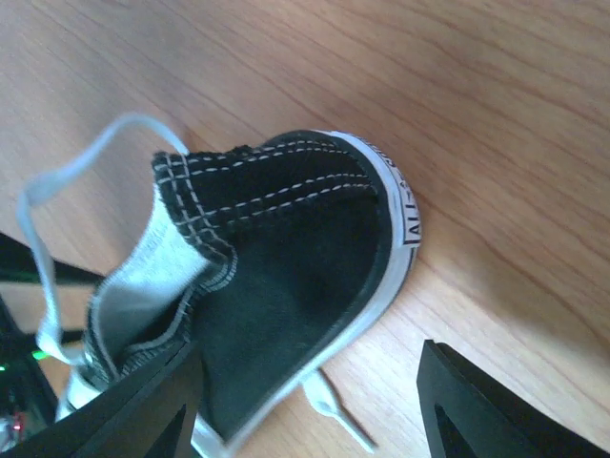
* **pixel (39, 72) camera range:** 26 cm
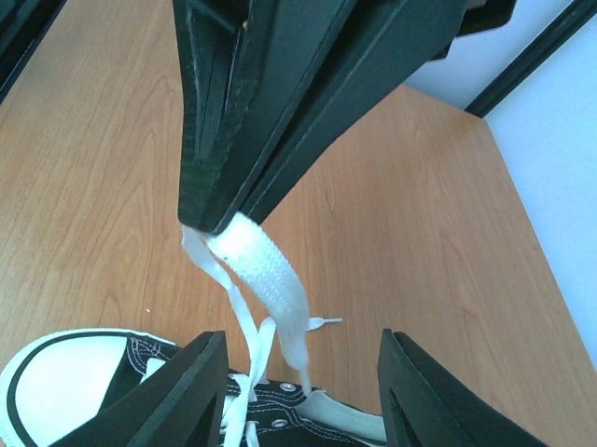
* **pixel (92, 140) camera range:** 33 cm
